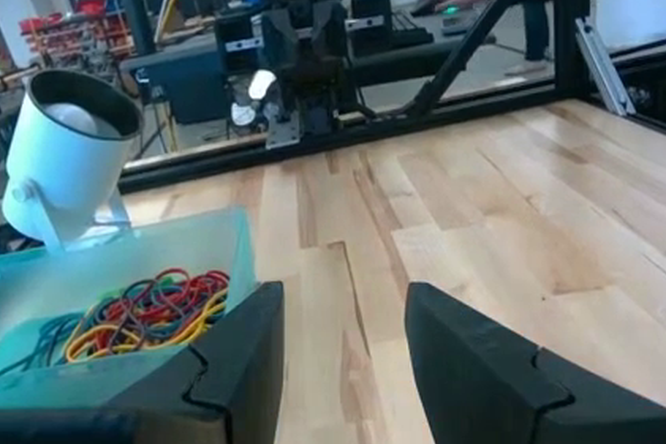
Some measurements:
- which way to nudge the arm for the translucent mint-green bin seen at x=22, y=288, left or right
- left
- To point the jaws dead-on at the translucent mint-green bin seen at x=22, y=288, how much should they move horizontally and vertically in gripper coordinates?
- 9.2 in left / 5.5 in down
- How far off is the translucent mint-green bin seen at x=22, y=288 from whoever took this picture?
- 16.0 in
